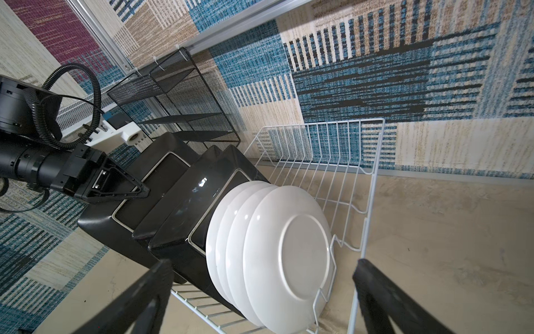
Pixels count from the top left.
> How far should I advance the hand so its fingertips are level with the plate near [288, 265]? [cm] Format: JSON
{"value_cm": 11.4}
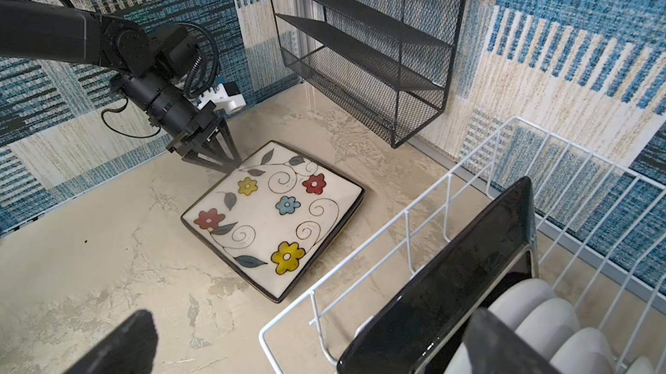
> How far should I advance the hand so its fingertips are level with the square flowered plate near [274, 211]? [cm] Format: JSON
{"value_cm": 35.6}
